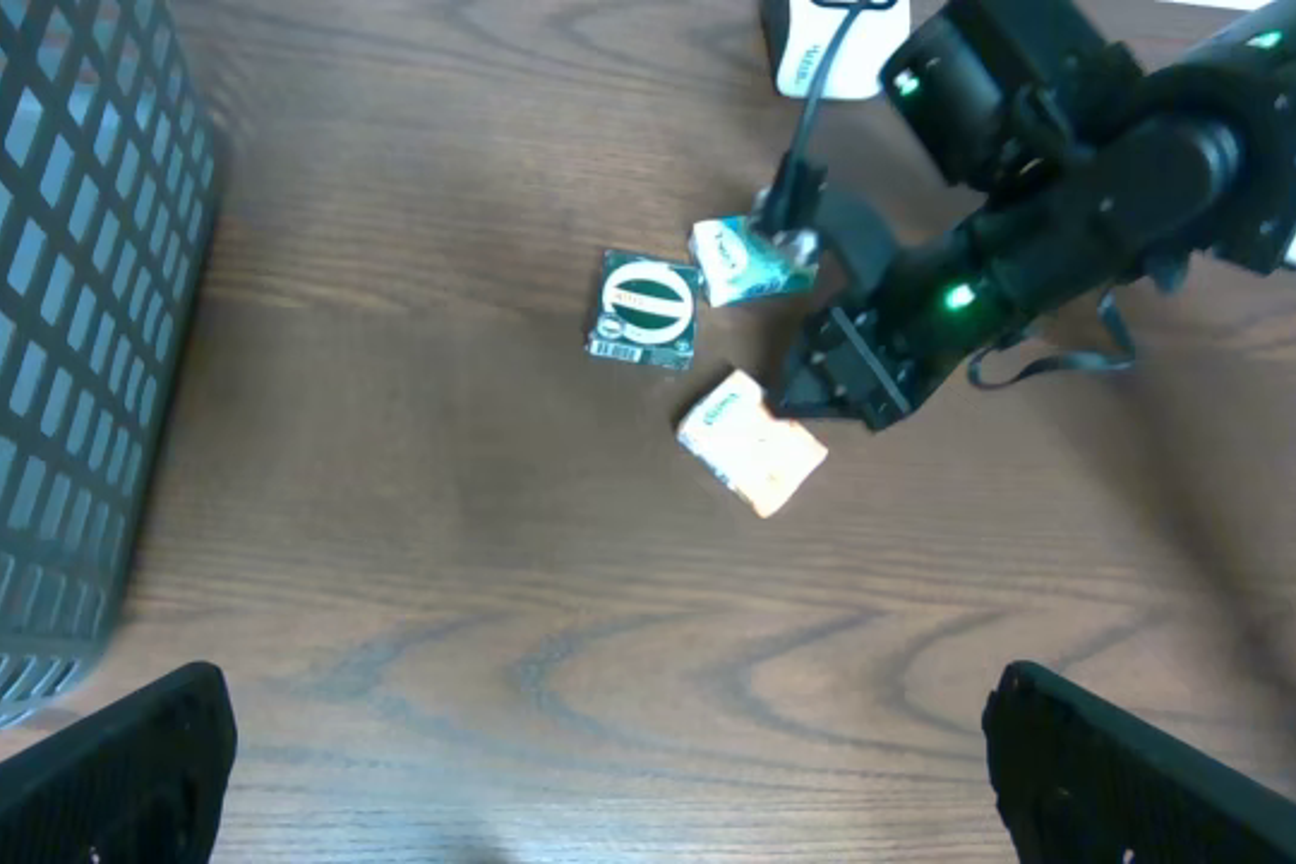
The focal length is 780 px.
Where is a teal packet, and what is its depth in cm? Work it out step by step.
Position in the image: (750, 272)
Edge pixels: (747, 221), (759, 297)
Span in pixels = sqrt((759 - 747)**2 + (297 - 221)**2) = 77 px
Physical span ~ 4.9 cm
Depth = focal length * physical span / span in pixels = 780 * 4.9 / 77 = 49.6 cm
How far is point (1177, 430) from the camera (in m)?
0.529
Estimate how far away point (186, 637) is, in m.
0.403
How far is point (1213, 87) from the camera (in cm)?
24.2
